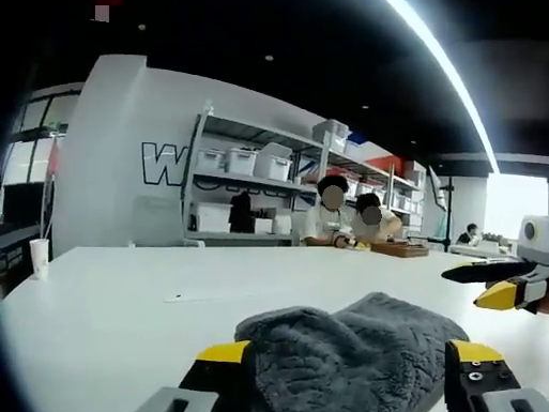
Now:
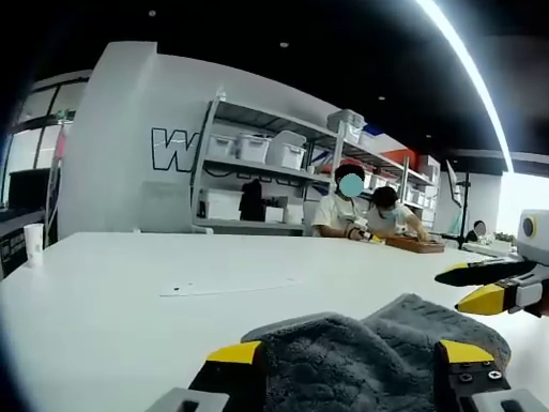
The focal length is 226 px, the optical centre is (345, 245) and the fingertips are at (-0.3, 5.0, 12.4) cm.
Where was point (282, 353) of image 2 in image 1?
[267, 335]
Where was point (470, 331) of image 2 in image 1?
[425, 321]
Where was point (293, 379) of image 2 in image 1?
[276, 354]
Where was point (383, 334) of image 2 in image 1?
[349, 323]
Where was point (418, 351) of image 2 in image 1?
[375, 334]
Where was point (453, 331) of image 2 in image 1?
[409, 321]
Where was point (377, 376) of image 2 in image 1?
[340, 352]
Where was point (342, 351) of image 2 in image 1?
[314, 334]
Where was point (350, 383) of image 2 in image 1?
[317, 356]
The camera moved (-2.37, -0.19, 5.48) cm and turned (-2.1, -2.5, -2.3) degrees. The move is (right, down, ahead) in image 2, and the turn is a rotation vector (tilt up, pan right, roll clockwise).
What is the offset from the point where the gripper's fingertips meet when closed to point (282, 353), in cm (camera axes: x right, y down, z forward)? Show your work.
In image 1: (267, 335)
Lens distortion: large, but it has little effect on this depth
Without the rotation = (267, 335) rotated by (2.1, 2.5, 2.3) degrees = (276, 321)
Parallax in y = 321 − 353 = -32 px
Pixels from centre = 321 − 245 = 76 px
Depth = (focal length × move down − pixels from centre × move ahead) / parallax = (226 × (-0.19) − 76 × 5.48) / (-32) = (-42.94 − 416.48) / (-32) = -459.42 / (-32) = 14.4 cm
Right of the camera ≈ -4.5 cm
Down from the camera ≈ 7.8 cm
From the fingertips = (right, down, depth) − fingertips = (-4.5, 7.8, 14.4) − (-0.3, 5.0, 12.4) = (-4.2, 2.8, 2.0) cm
Would closing now pinch that exact spot? no
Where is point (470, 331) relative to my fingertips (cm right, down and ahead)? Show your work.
In image 1: (425, 321)
Lens distortion: too large to triangulate
Depth ≈ 19.7 cm
Right of the camera ≈ 13.0 cm
Down from the camera ≈ 9.0 cm
From the fingertips = (right, down, depth) − fingertips = (13.0, 9.0, 19.7) − (-0.3, 5.0, 12.4) = (13.3, 4.0, 7.3) cm
Would closing now pinch that exact spot? no
